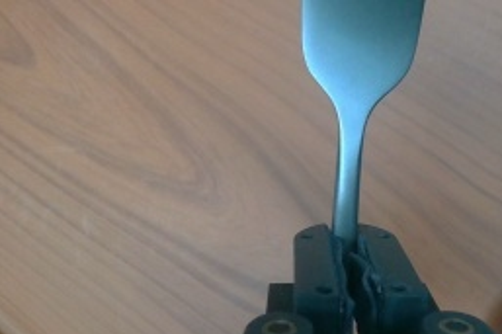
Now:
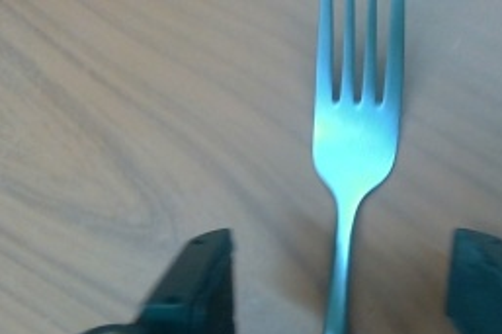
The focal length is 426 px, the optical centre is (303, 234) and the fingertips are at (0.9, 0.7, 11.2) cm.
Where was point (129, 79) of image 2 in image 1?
[185, 71]
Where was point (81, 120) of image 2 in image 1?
[145, 101]
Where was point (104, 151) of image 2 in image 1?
[162, 125]
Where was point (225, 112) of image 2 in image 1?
[257, 99]
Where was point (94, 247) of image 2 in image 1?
[151, 197]
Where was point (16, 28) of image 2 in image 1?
[98, 27]
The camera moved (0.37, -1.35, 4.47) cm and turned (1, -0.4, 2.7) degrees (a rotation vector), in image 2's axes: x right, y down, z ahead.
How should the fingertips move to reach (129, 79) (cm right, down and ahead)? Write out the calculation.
Match in image 1: (185, 71)
Lens distortion: small
Without the rotation = (185, 71) rotated by (-1, 0.4, -2.7) degrees = (182, 85)
Disparity in x = 182 - 129 = 53 px
Pixels from centre = 182 - 303 = -121 px
Depth = (focal length * move right - pixels from centre * move ahead) / disparity = (426 * 0.37 - (-121) * 4.47) / 53 = (157.62 - (-540.87)) / 53 = 698.49 / 53 = 13.2 cm
Right of the camera = (x - centre x) * depth / focal length = (129 - 303) * 13.2 / 426 = -5.4 cm
Down from the camera = (y - centre y) * depth / focal length = (79 - 234) * 13.2 / 426 = -4.8 cm
Offset = (right, down, depth) - fingertips = (-5.4, -4.8, 13.2) - (0.9, 0.7, 11.2) = (-6.3, -5.5, 2.0) cm
If I closed now, would that point be between the fingertips? no
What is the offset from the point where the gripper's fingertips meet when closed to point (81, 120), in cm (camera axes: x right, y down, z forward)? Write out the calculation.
Match in image 1: (145, 101)
Lens distortion: small
Without the rotation = (145, 101) rotated by (-1, 0.4, -2.7) degrees = (143, 117)
Disparity in x = 143 - 81 = 62 px
Pixels from centre = 143 - 303 = -160 px
Depth = (focal length * move right - pixels from centre * move ahead) / disparity = (426 * 0.37 - (-160) * 4.47) / 62 = (157.62 - (-715.2)) / 62 = 872.82 / 62 = 14.1 cm
Right of the camera = (x - centre x) * depth / focal length = (81 - 303) * 14.1 / 426 = -7.3 cm
Down from the camera = (y - centre y) * depth / focal length = (120 - 234) * 14.1 / 426 = -3.8 cm
Offset = (right, down, depth) - fingertips = (-7.3, -3.8, 14.1) - (0.9, 0.7, 11.2) = (-8.2, -4.5, 2.9) cm
If I closed now, would that point be between the fingertips? no
